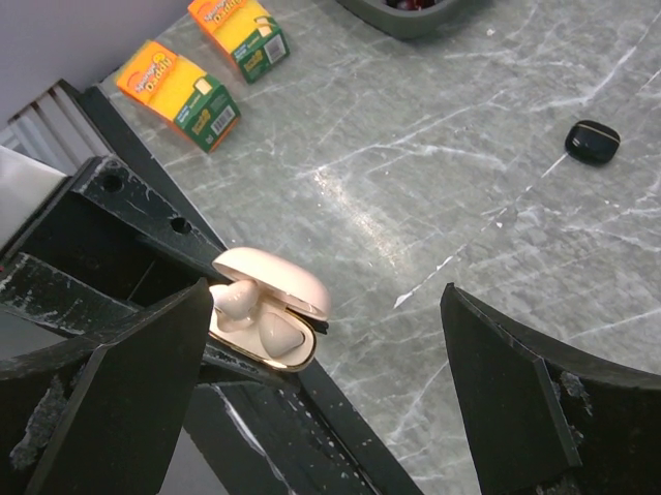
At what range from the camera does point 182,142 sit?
538 millimetres

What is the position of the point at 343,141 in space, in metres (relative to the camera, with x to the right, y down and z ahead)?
(0.017, -0.133, 0.506)

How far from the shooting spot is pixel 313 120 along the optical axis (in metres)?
0.52

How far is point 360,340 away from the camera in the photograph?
1.471 feet

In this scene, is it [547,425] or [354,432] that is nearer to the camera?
[547,425]

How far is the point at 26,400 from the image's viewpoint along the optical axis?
0.211 feet

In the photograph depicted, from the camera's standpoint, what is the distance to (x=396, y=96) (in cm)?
51.0

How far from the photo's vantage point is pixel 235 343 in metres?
0.17

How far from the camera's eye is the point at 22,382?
2.53 inches

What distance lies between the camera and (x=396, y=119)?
1.649 ft

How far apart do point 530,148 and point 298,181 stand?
0.28 meters

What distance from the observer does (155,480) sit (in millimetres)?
109

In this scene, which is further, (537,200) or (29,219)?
(537,200)

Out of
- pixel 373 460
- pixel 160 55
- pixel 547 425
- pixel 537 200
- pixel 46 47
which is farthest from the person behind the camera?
pixel 46 47

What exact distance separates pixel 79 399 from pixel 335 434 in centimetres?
40.2

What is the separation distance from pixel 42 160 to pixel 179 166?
200 mm

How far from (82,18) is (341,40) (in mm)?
343

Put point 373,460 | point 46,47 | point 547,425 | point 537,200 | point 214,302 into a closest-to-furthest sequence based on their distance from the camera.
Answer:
point 547,425
point 214,302
point 373,460
point 537,200
point 46,47

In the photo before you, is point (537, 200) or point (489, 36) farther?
point (489, 36)

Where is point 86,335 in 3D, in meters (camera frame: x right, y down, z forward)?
(-0.058, 0.021, 0.098)

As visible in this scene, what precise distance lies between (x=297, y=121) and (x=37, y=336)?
417 millimetres

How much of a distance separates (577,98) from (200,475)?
610mm

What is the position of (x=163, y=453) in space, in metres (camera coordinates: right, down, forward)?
(-0.046, 0.057, 0.113)
